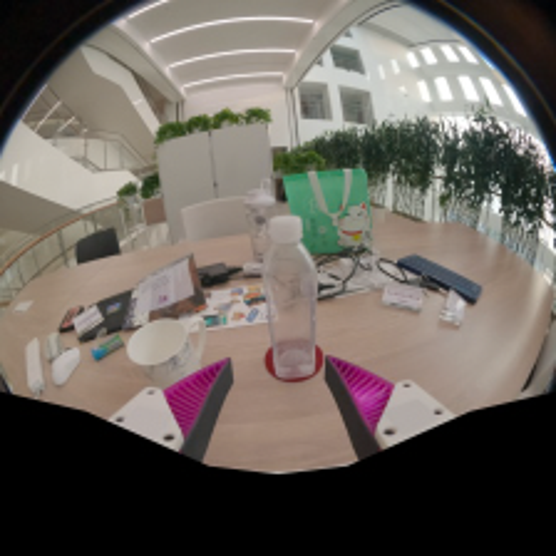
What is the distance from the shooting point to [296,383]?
0.890ft

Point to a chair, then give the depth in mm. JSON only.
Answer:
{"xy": [98, 246], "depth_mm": 1172}

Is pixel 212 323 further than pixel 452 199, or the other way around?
pixel 452 199

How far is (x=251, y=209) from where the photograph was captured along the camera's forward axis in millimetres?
561

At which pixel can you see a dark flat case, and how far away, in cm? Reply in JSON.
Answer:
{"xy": [440, 279], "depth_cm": 44.2}

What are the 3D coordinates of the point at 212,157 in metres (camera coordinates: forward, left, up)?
(2.425, 0.874, 1.551)

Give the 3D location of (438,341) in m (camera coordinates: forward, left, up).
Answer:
(0.293, -0.281, -0.115)

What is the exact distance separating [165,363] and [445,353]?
0.41 metres

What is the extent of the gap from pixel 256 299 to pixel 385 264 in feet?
1.23

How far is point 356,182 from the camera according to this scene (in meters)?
0.56

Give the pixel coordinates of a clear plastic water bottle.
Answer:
[294, 294]

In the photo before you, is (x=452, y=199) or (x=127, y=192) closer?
(x=452, y=199)

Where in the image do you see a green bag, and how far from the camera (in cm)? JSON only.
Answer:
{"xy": [326, 207], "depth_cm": 59.1}

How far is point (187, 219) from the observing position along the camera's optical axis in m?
0.98

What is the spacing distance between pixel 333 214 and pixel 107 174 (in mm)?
5227

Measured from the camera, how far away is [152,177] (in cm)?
252.2

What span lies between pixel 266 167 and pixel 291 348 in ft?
9.18

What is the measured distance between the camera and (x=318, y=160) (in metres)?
2.71

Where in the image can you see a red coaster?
(318, 361)

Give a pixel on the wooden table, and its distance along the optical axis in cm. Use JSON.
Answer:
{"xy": [435, 348], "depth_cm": 28.0}

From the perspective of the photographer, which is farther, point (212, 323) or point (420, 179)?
point (420, 179)

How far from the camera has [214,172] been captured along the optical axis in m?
2.51

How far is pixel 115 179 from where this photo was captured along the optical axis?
3580 mm
